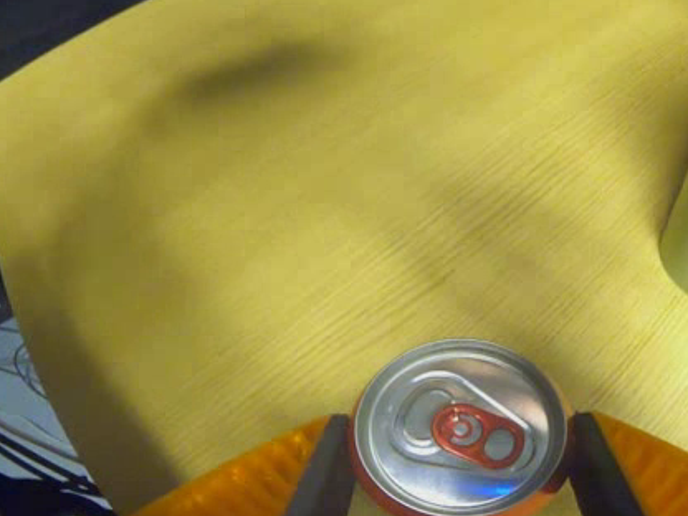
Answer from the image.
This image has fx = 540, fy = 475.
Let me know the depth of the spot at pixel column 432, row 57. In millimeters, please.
The depth is 379 millimeters.
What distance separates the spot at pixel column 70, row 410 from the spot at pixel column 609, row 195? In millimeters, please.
That's roughly 325 millimeters.
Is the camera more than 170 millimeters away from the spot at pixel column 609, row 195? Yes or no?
Yes
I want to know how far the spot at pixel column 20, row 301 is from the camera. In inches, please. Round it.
Its depth is about 12 inches.
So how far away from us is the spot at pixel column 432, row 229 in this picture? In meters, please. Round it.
Maybe 0.28 meters.
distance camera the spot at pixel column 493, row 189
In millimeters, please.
Somewhere near 290 millimeters.
